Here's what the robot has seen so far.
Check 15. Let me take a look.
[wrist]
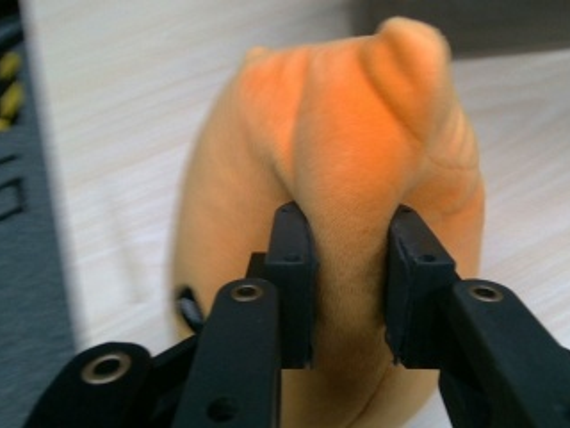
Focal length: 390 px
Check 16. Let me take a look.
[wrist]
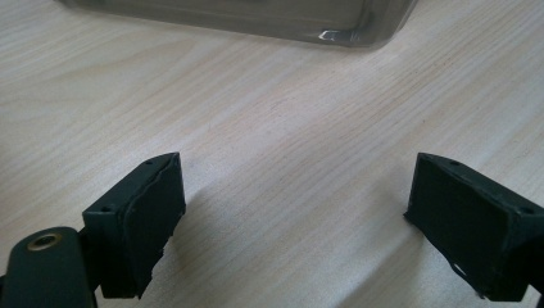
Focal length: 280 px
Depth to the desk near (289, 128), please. 4.7 inches.
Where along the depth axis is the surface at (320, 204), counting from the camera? 4.1 inches.
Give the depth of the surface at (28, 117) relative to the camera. 4.8 inches.
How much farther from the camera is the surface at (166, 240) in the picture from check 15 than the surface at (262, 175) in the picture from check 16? 4.6 inches.
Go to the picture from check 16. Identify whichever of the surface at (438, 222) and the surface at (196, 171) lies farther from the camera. The surface at (196, 171).
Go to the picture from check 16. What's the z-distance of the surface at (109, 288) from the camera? 2.4 inches.
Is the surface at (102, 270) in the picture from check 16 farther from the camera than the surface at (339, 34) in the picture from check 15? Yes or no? No.
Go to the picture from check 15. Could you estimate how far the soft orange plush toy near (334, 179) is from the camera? 3.5 inches.
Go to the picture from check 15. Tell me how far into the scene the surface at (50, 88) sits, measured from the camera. 11.6 inches.
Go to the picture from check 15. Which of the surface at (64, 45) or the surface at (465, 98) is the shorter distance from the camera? The surface at (465, 98).
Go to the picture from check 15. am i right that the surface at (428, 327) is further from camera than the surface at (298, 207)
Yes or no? No.
